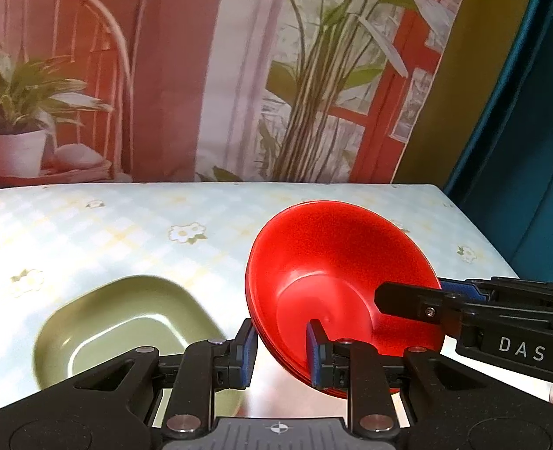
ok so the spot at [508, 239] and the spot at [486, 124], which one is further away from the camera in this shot The spot at [486, 124].
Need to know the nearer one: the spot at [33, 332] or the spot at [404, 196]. The spot at [33, 332].
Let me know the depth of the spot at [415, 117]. Approximately 52.0 centimetres.
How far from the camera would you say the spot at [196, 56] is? Approximately 38.3 centimetres.
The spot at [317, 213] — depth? Approximately 18.5 centimetres.
